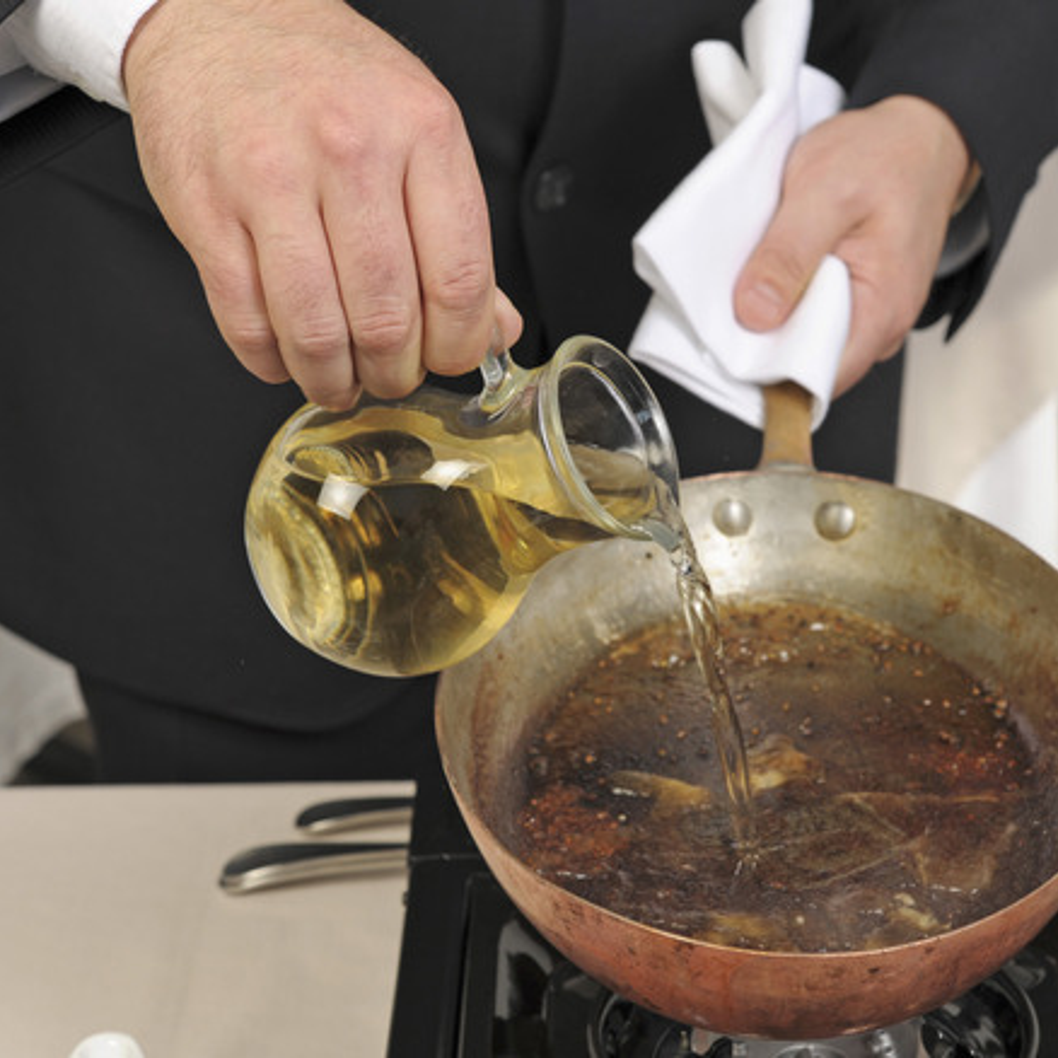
- how long is the thing, the glass pitcher at (452, 506)
Round it. Write numbers in words.
- Fifteen centimetres
